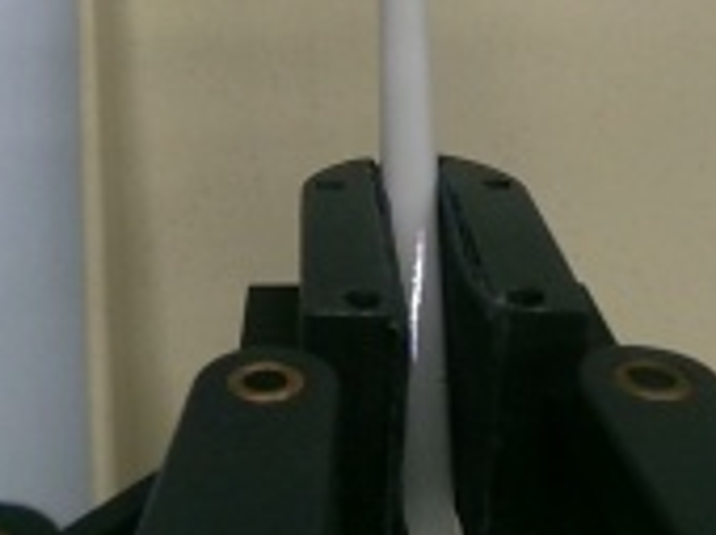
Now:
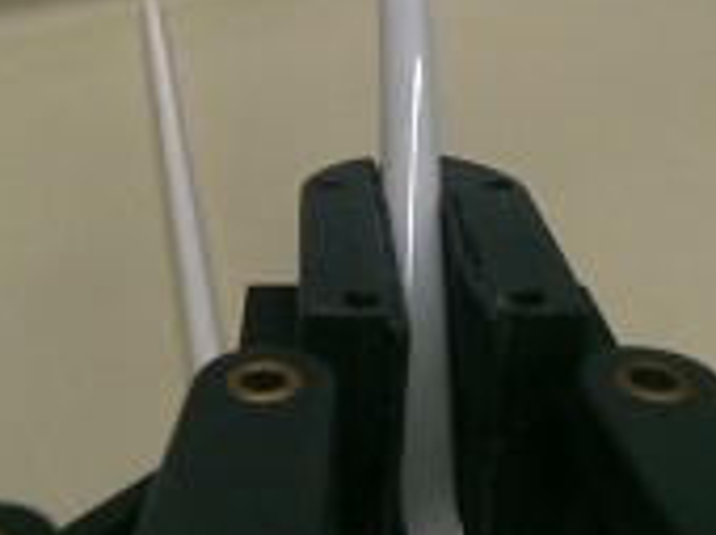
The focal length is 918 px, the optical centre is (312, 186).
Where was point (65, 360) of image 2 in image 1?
[305, 87]
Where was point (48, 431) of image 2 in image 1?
[284, 154]
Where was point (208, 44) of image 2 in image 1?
out of view
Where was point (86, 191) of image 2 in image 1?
out of view
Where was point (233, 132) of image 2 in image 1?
out of view
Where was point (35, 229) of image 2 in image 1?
out of view
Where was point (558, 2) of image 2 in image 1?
out of view
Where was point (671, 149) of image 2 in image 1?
out of view
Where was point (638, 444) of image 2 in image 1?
on the gripper
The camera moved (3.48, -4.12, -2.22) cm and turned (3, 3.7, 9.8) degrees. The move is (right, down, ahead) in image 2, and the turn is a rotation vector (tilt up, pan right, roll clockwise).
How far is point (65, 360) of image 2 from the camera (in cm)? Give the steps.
Match in image 1: (305, 87)
Lens distortion: small
With the camera's turn undone = (305, 87) rotated by (-3, -3.7, -9.8) degrees = (233, 143)
Shift in y = 143 - 360 = -217 px
Pixels from centre = 143 - 186 = -43 px
Depth = (focal length * move down - pixels from centre * move ahead) / shift = (918 * (-4.12) - (-43) * (-2.22)) / (-217) = (-3782.16 - 95.46) / (-217) = -3877.62 / (-217) = 17.9 cm
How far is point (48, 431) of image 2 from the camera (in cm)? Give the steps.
Match in image 1: (284, 154)
Lens distortion: small
With the camera's turn undone = (284, 154) rotated by (-3, -3.7, -9.8) degrees = (224, 212)
Shift in y = 212 - 431 = -219 px
Pixels from centre = 212 - 186 = 26 px
Depth = (focal length * move down - pixels from centre * move ahead) / shift = (918 * (-4.12) - 26 * (-2.22)) / (-219) = (-3782.16 - (-57.72)) / (-219) = -3724.44 / (-219) = 17.0 cm
